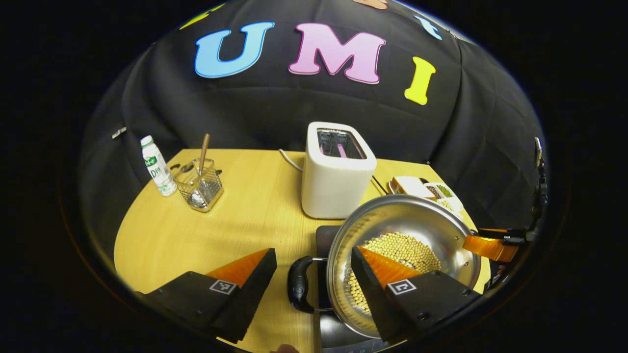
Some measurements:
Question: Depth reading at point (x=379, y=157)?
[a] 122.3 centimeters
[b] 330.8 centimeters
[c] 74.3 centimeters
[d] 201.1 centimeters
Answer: [c] 74.3 centimeters

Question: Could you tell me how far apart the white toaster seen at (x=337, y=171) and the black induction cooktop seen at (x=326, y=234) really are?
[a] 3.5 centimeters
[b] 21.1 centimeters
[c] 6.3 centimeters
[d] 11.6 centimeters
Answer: [d] 11.6 centimeters

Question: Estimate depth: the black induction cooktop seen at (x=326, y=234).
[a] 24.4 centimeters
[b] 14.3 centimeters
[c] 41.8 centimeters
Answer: [a] 24.4 centimeters

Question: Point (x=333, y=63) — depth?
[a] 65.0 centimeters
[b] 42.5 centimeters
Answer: [b] 42.5 centimeters

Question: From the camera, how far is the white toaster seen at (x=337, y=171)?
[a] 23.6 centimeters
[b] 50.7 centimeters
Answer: [a] 23.6 centimeters

